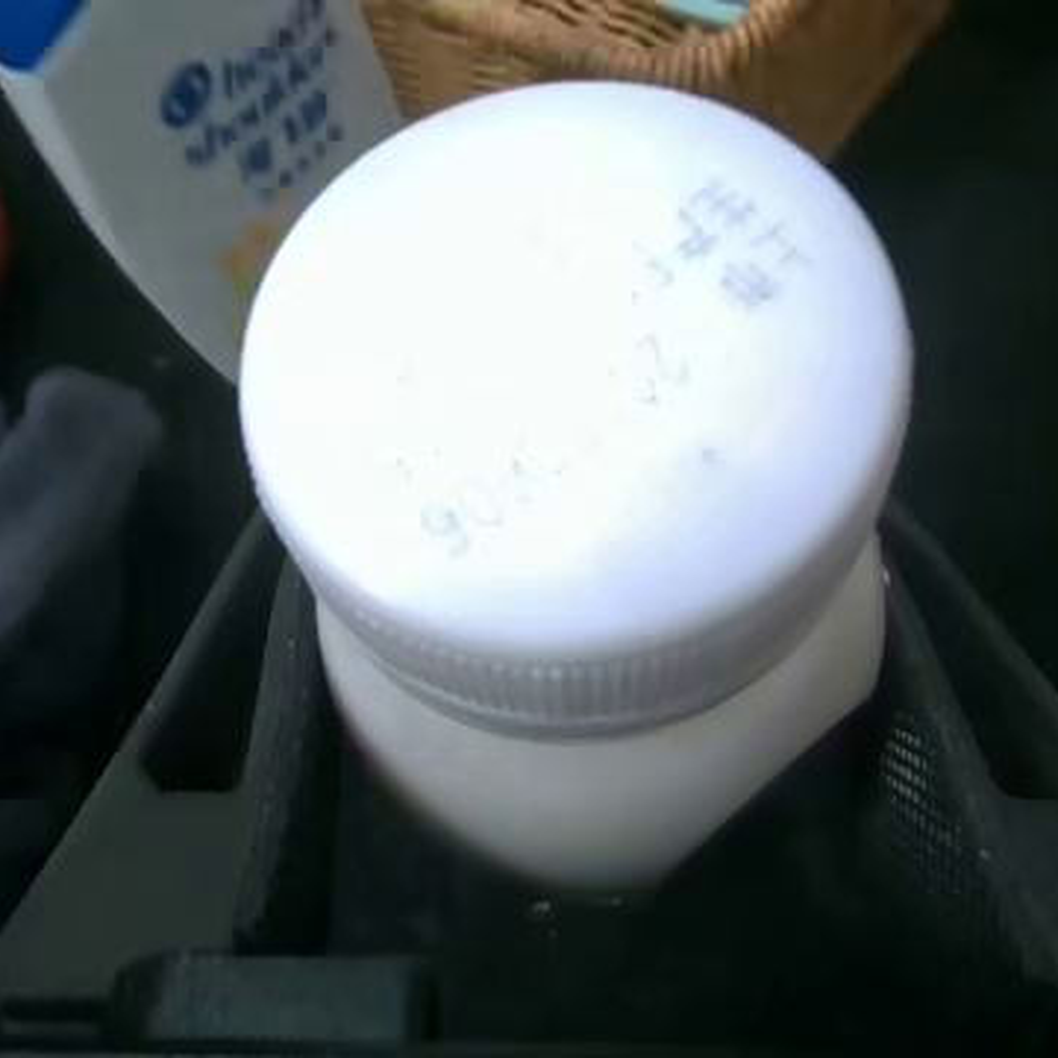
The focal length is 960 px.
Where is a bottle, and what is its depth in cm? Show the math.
Pixel: (577, 368)
Opposite edges: (312, 584), (908, 365)
Apparent size = √((908 − 312)² + (584 − 365)²) = 635 px
True size ≈ 4.7 cm
Depth = focal length × true size / apparent size = 960 × 4.7 / 635 = 7.1 cm
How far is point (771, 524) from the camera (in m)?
0.063
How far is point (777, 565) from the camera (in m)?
0.063
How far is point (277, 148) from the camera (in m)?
0.159
